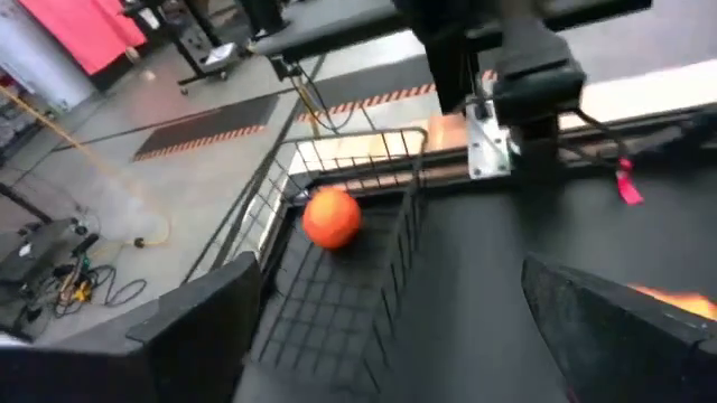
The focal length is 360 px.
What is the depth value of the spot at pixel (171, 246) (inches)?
81.5
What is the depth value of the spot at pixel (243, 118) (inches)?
111.9
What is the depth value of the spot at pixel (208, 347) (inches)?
2.9
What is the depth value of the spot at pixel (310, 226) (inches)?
17.7
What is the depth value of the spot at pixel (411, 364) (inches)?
13.8
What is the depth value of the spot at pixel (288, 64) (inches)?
30.9
